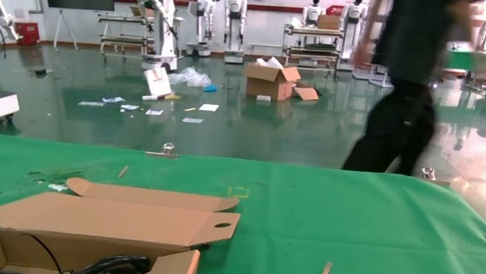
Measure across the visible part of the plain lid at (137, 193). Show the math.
Actual span ≈ 29.4 cm
Edge pixels: (66, 185), (234, 206)
Span in pixels = √((234 - 66)² + (206 - 185)²) = 169 px
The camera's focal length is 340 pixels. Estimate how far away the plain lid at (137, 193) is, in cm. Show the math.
Depth = focal length · actual span / span in pixels = 340 · 29.4 / 169 = 59.1 cm
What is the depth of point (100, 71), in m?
4.843
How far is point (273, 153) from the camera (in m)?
2.845
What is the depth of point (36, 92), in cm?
378.2
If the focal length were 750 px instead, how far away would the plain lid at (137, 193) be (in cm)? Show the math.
Depth = focal length · actual span / span in pixels = 750 · 29.4 / 169 = 130.5 cm
